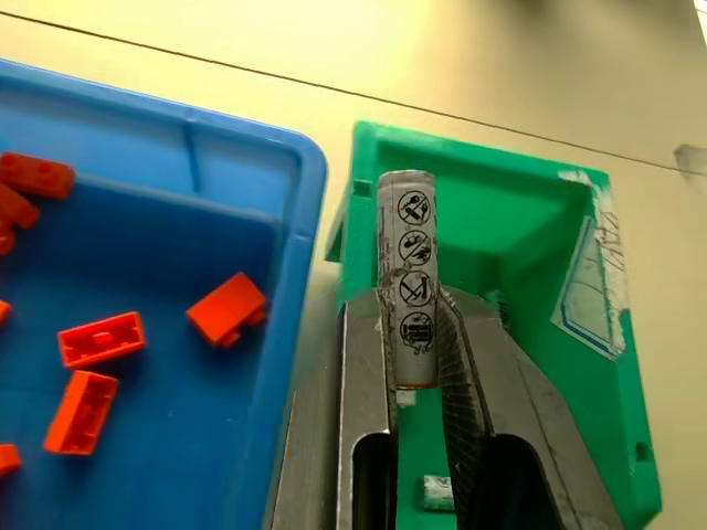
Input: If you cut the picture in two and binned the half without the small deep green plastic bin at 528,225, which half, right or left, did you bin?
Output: left
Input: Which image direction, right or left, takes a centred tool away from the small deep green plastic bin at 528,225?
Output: left
